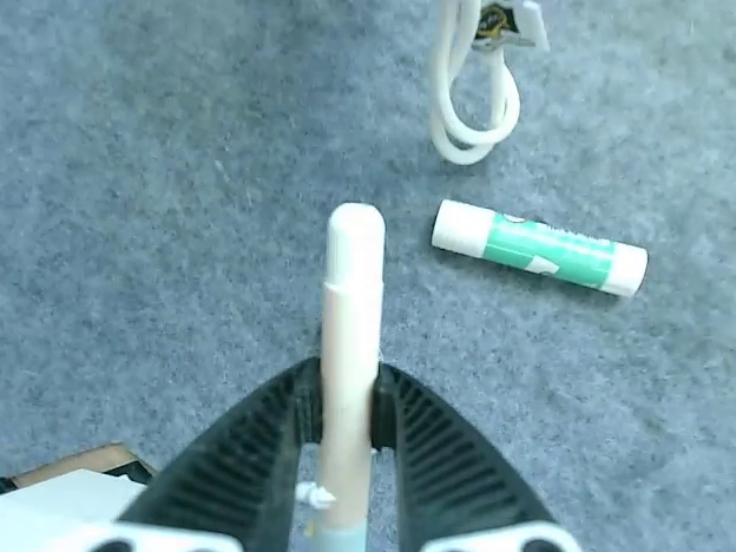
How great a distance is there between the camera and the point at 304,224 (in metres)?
0.246

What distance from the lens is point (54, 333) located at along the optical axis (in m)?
0.262

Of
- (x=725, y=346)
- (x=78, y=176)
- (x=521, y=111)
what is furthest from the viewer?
(x=78, y=176)

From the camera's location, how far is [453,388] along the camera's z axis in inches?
8.86

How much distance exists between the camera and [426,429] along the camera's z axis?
10.1 cm

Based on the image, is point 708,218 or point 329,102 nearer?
point 708,218

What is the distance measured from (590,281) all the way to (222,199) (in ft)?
0.552

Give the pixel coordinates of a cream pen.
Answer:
(350,297)

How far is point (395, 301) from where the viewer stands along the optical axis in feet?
0.768

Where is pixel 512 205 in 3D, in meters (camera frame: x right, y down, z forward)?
(0.062, -0.030, 0.228)

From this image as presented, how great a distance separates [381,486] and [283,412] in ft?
0.448

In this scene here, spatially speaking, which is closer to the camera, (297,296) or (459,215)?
(459,215)

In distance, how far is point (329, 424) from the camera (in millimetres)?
119

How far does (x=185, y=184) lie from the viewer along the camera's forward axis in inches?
10.20

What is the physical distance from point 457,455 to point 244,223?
0.599 feet

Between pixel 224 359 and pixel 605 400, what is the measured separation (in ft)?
0.542

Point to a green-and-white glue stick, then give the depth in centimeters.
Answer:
(540, 245), 20.9 centimeters

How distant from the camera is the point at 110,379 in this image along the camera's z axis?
0.834 ft

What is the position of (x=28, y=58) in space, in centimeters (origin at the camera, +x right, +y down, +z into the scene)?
(-18.1, -11.6, 28.6)
